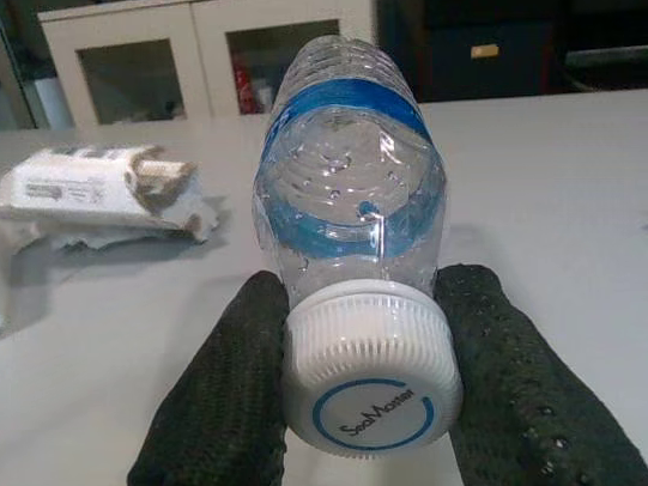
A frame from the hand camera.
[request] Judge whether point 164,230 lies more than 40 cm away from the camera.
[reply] No.
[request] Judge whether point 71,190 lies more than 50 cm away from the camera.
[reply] No.
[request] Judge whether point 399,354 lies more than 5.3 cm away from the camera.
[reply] Yes.
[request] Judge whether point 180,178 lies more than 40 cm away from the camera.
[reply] No.
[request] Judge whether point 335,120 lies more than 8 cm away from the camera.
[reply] Yes.
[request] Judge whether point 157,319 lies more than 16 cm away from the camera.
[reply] Yes.
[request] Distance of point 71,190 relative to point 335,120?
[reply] About 18.2 cm.
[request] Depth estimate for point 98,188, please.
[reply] About 24.1 cm.
